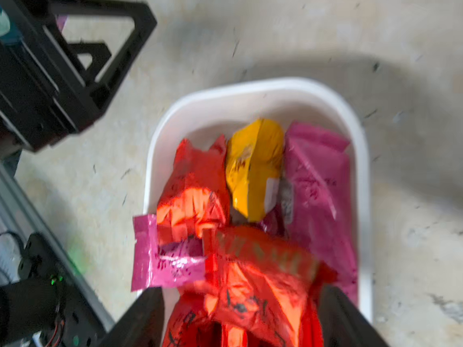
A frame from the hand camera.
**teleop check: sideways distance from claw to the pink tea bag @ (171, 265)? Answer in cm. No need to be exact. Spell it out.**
four centimetres left

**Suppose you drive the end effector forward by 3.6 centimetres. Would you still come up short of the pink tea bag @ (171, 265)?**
yes

